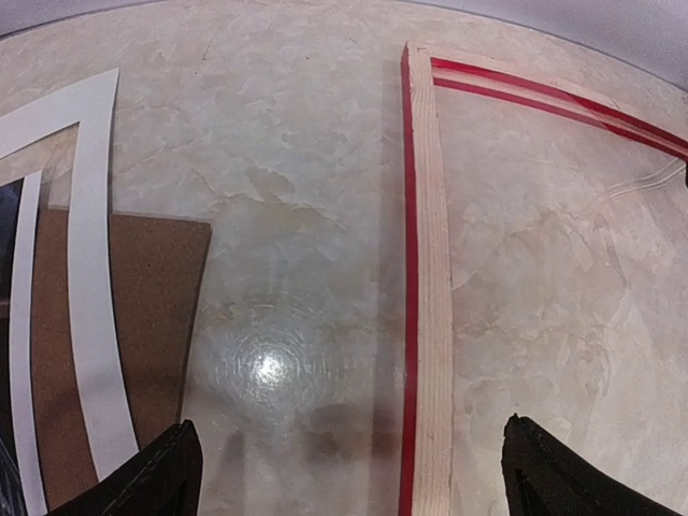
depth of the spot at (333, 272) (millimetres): 176
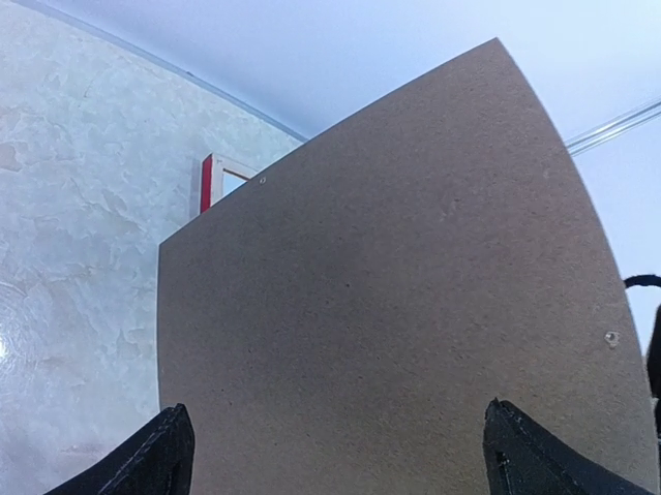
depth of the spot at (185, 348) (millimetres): 237
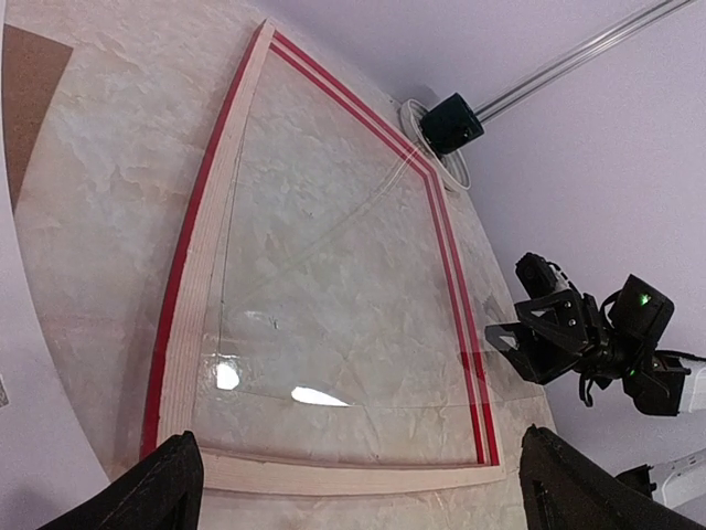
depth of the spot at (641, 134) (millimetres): 581
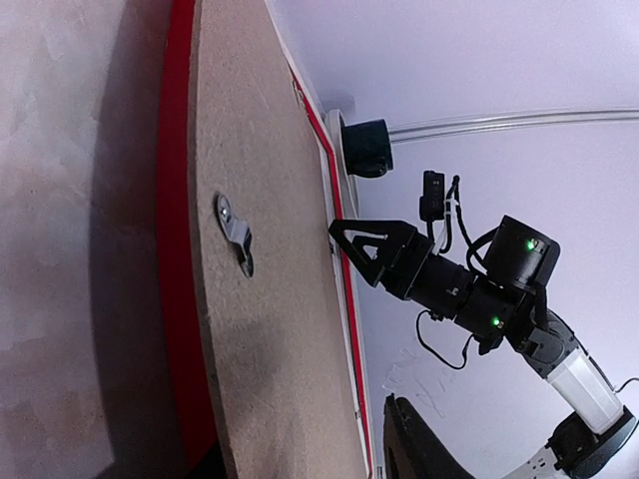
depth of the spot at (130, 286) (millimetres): 87
